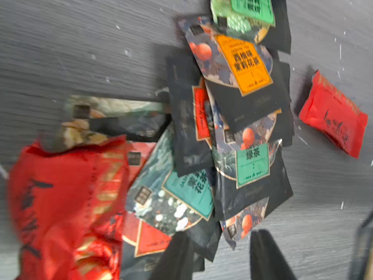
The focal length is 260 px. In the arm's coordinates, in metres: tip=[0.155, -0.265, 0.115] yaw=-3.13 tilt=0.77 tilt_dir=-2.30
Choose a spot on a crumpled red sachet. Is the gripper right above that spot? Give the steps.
Crumpled red sachet: pixel (66, 218)
Spot straight below the gripper: (144, 195)
Gap right in the picture ≈ -0.045 m
Gap up in the picture ≈ 0.002 m
Picture right, in the arm's axes = (cos(yaw), sin(yaw)) = (cos(-3.13), sin(-3.13)) = (-1.000, -0.012)
Picture up, in the arm's axes = (-sin(yaw), cos(yaw)) = (0.012, -1.000)
Move = gap right × picture right + gap up × picture up = -0.045 × (-1.000, -0.012) + 0.002 × (0.012, -1.000) = (0.045, -0.001) m
Goal = tip + move = (0.155, -0.265) + (0.045, -0.001) = (0.200, -0.266) m
Length of the move = √(0.045² + (-0.001)²) = 0.045 m
Lined up (within 0.02 m)? 0.045 ≥ 0.02, so no
